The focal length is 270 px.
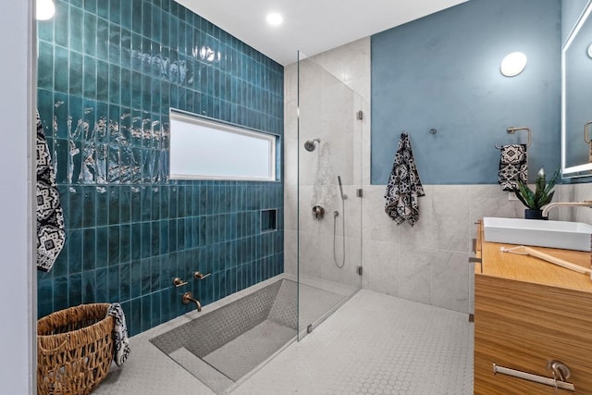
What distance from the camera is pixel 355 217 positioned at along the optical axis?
2.62 m

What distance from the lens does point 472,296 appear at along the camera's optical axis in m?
2.13

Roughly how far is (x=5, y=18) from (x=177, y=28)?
7.22 ft

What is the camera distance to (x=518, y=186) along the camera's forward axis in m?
1.83

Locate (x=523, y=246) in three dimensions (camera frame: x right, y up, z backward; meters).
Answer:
(0.98, -0.21, -1.16)

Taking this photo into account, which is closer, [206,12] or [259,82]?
[206,12]

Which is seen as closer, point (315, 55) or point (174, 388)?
point (174, 388)

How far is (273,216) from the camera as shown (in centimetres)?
315

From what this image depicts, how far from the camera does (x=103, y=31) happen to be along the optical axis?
5.56 feet

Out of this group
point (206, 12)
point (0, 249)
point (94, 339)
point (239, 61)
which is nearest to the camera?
point (0, 249)

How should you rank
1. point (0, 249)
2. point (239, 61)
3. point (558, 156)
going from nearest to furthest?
point (0, 249) → point (558, 156) → point (239, 61)

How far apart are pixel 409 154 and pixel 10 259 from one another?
2485 mm

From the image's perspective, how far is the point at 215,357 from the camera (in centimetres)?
196

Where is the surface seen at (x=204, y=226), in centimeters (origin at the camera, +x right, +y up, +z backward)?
(-79, -25, -233)

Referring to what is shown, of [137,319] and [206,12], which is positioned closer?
[137,319]

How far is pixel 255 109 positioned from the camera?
2.86 metres

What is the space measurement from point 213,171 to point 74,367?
5.49ft

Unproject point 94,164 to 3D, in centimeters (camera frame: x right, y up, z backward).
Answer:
(-126, 21, -167)

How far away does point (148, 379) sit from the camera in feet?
4.78

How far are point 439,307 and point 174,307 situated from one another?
7.20ft

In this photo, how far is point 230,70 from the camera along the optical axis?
2.55m

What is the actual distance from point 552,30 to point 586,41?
26.9 inches

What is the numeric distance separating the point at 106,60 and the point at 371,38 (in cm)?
225
